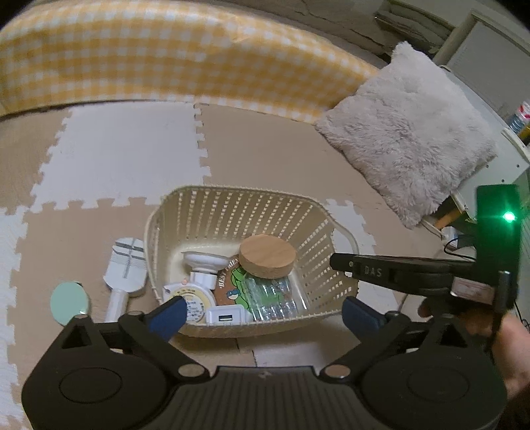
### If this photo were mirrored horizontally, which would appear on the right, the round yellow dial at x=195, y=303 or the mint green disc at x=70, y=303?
the mint green disc

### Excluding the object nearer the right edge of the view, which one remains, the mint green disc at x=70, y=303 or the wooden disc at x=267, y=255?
the mint green disc

